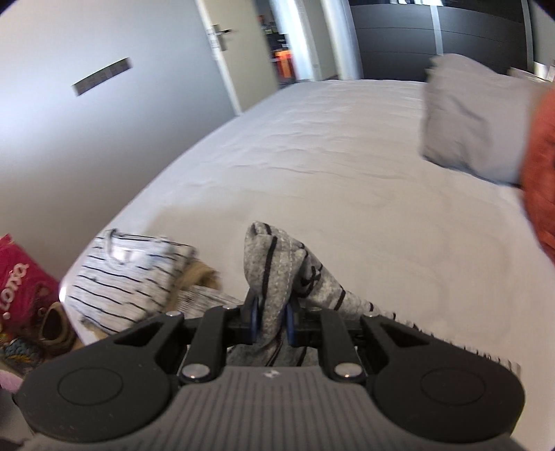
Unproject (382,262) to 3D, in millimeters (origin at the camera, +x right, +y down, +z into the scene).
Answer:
(176, 45, 401)

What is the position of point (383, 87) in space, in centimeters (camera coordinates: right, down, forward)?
(54.5, -74.1, 108.5)

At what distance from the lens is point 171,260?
40.4 cm

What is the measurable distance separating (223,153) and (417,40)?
2027 mm

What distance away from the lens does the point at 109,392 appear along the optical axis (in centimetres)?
4.2

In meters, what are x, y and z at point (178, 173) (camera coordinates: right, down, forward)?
(-0.345, -0.220, 0.874)

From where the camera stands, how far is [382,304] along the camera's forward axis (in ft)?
1.147

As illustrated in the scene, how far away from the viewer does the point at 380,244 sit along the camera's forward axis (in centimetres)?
42.9

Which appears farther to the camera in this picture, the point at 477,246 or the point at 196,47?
the point at 196,47

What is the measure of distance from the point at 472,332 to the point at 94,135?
6.139 feet

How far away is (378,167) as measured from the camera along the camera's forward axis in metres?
0.593

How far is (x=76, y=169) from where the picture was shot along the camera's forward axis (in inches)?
48.04

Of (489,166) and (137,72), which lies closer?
(489,166)

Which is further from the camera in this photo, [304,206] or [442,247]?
[304,206]

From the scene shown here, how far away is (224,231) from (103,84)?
58.80 inches

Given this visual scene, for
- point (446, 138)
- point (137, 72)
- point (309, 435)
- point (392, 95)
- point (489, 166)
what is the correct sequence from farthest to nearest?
point (137, 72), point (392, 95), point (446, 138), point (489, 166), point (309, 435)

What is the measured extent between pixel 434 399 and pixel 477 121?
29.61 inches

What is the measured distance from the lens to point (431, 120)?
620 mm

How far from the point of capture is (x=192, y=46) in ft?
5.172

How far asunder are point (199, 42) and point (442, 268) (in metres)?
2.198

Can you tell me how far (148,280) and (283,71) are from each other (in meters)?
3.900

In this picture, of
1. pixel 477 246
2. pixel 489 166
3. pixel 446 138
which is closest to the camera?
pixel 477 246

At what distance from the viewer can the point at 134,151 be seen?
1.518 meters
